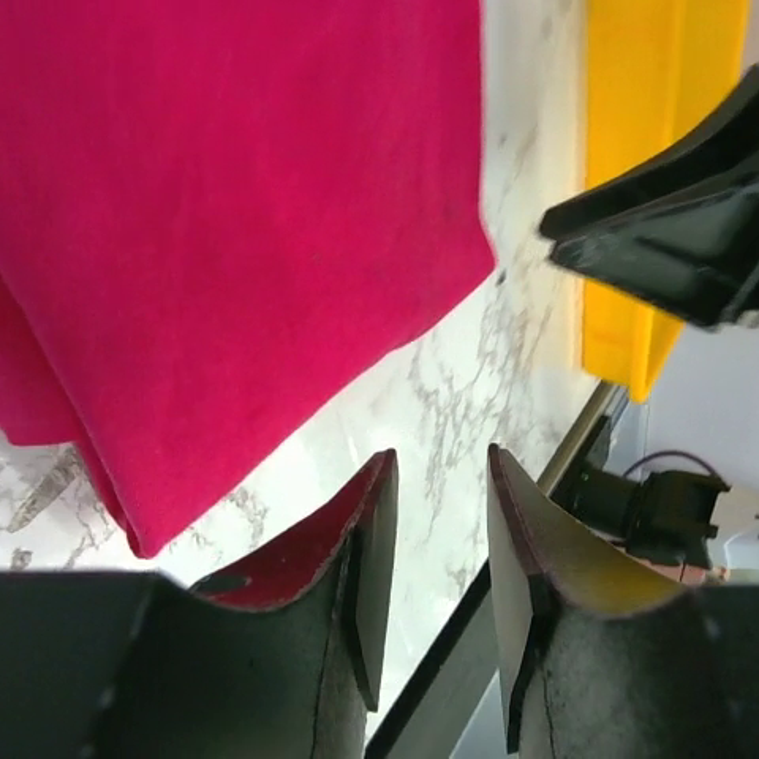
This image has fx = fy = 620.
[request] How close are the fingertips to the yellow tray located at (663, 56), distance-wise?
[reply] It's 0.364 metres.
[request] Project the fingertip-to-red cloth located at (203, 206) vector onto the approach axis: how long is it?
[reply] Approx. 0.068 metres.
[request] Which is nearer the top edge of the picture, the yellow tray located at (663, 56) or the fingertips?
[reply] The yellow tray located at (663, 56) is nearer the top of the picture than the fingertips.
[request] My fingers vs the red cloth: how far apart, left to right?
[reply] 0.066 metres left, roughly.
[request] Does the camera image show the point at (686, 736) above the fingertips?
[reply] No.
